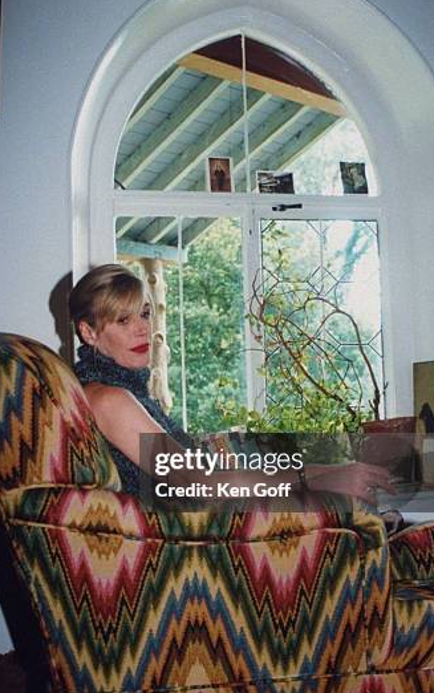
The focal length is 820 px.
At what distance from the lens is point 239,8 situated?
3.32m

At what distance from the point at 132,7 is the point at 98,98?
342 millimetres

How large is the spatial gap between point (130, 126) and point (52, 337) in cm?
100

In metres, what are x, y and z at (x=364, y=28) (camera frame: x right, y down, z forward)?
(0.58, -1.25, 3.20)

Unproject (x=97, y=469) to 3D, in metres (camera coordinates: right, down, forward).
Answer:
(-0.19, 0.20, 1.31)

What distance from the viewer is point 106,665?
131 cm

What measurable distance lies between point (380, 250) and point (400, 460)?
1.01 m

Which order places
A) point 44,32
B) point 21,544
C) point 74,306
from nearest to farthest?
1. point 21,544
2. point 74,306
3. point 44,32

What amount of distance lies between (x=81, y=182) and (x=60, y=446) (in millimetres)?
1948

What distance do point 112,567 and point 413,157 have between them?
257 centimetres

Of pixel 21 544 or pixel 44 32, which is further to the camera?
pixel 44 32

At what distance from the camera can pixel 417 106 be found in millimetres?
3261

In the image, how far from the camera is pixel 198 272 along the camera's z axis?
130 inches

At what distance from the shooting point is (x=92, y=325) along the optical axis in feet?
6.76

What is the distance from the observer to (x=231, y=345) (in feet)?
10.9

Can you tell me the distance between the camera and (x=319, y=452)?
1754 millimetres

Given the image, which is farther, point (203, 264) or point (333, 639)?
point (203, 264)

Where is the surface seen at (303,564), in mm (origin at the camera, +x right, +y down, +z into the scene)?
(143, 362, 1358)

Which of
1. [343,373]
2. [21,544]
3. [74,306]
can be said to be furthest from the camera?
[343,373]

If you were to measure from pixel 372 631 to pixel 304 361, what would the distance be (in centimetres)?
199

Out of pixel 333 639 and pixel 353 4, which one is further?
pixel 353 4

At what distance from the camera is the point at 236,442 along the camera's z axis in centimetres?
238

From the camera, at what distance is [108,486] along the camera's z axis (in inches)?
52.6
